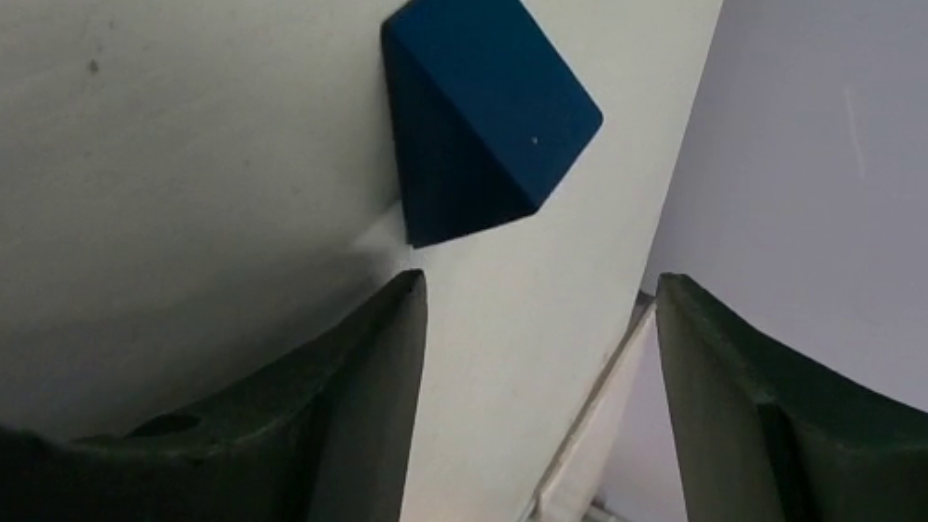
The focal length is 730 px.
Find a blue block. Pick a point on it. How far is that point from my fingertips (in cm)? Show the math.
Where the fingertips would meet: at (550, 269), depth ≈ 14.9 cm
Blue block: at (491, 113), depth ≈ 12.1 cm
Ahead = object depth − fingertip depth = 12.1 − 14.9 = -2.8 cm
Right of the fingertips ≈ -1.0 cm
Down from the fingertips ≈ -2.9 cm
Total distance = √(ahead² + right² + down²) = √((-2.8)² + (-1.0)² + (-2.9)²) = 4.2 cm
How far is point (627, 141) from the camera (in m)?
0.302
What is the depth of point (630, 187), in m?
0.350
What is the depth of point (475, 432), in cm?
26.0
